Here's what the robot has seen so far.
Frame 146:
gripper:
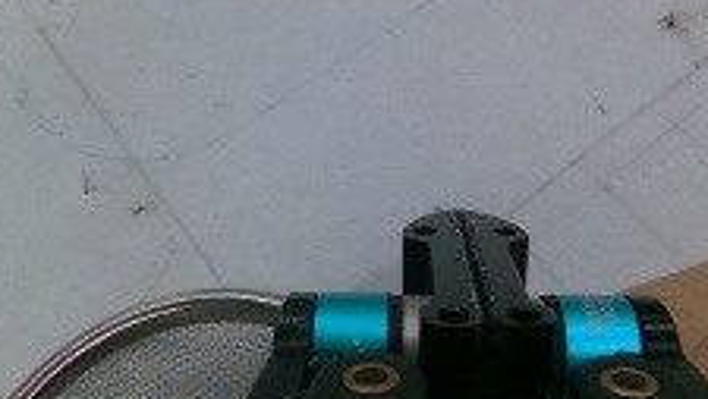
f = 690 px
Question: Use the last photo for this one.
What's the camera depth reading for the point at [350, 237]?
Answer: 12.6 centimeters

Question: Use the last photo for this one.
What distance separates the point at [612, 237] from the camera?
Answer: 11.9 centimeters

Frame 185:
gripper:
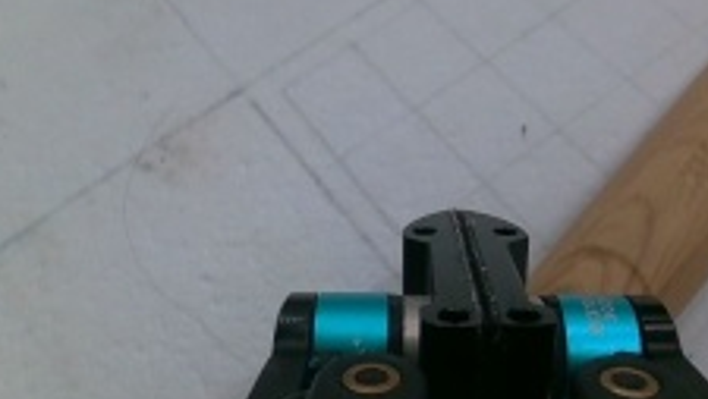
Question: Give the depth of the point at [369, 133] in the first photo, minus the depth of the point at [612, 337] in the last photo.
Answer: 6.6 centimeters

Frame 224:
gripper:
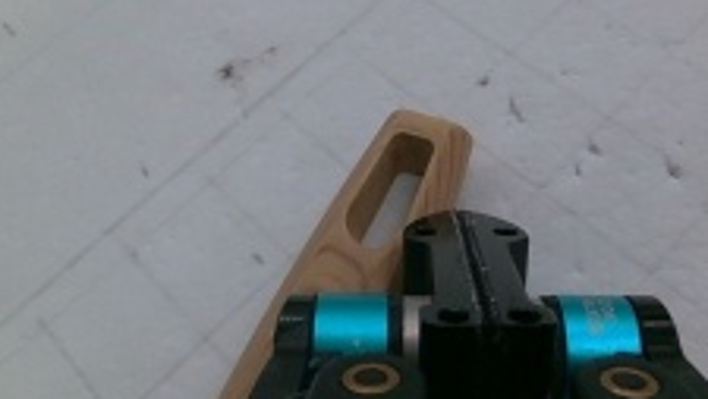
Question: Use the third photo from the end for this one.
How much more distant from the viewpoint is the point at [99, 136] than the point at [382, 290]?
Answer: 2.6 centimeters

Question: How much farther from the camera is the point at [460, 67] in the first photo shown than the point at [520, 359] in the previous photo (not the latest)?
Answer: 7.3 centimeters

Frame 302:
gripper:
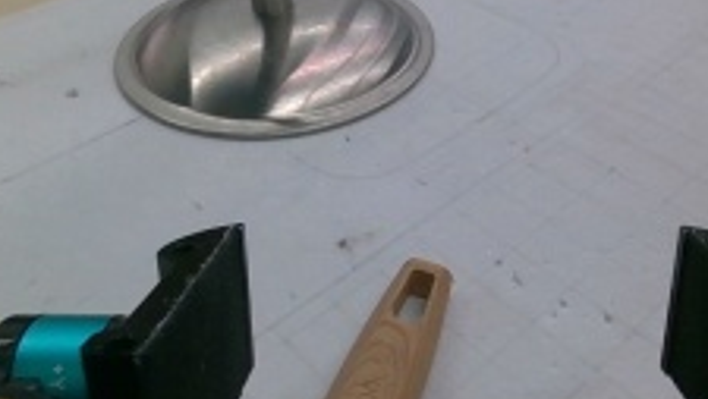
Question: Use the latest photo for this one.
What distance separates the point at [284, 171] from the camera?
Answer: 26.4 centimeters

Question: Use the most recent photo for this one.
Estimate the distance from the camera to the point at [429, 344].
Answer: 18.9 centimeters

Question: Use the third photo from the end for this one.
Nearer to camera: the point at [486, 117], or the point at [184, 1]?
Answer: the point at [486, 117]

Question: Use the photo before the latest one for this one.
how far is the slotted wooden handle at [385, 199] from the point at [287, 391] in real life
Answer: 5.5 centimeters

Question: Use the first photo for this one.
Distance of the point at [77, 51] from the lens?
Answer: 15.8 centimeters

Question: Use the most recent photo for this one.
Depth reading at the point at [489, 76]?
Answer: 30.7 centimeters

